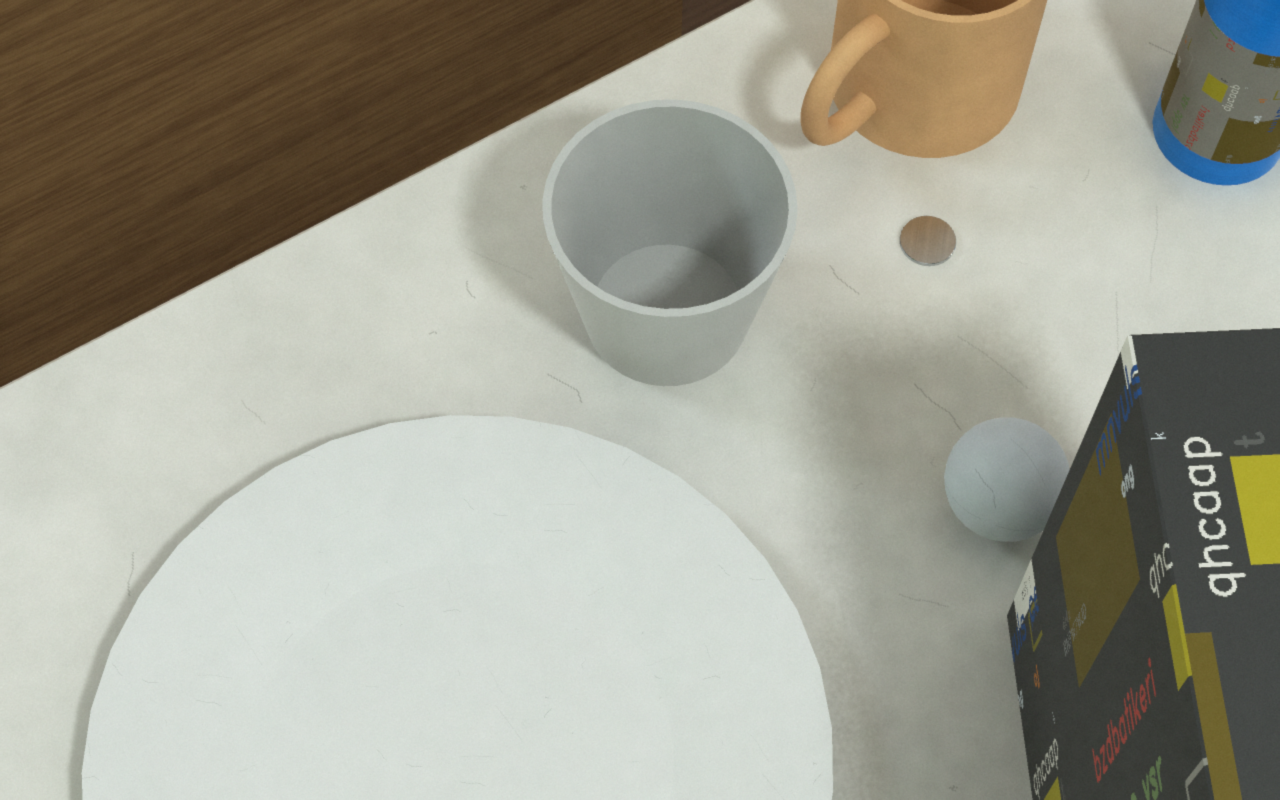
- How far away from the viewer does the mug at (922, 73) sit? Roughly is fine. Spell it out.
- Thirty-one inches
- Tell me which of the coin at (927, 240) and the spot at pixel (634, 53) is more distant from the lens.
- The spot at pixel (634, 53)
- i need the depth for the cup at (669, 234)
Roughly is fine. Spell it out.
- Thirty-one inches
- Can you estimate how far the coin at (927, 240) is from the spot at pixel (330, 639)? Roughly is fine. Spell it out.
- Ten inches
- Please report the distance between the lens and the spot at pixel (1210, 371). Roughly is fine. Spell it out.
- Twenty-two inches
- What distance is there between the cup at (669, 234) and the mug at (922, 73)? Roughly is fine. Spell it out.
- Four inches
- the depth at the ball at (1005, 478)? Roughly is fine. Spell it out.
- Twenty-eight inches
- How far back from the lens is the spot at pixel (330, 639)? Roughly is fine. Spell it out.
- Twenty-nine inches
